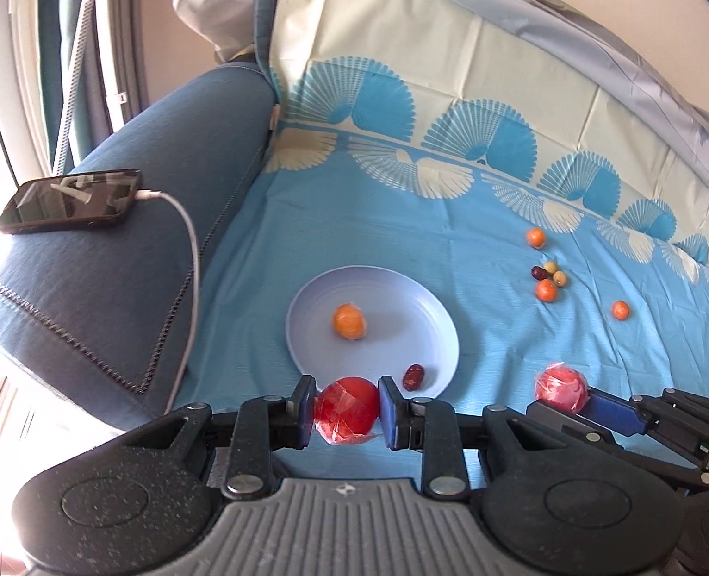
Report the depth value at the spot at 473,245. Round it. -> 0.55 m.
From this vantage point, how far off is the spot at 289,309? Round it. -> Roughly 0.37 m from the viewpoint.
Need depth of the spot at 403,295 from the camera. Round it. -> It's 0.44 m away.
